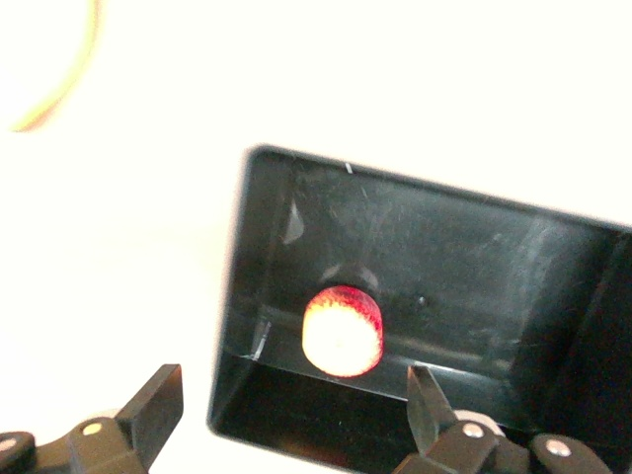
Measured point to point, the black box at pixel (414, 232) and the apple at pixel (342, 331) are 11.1 centimetres apart.
The apple at pixel (342, 331) has a width of 6.8 centimetres.
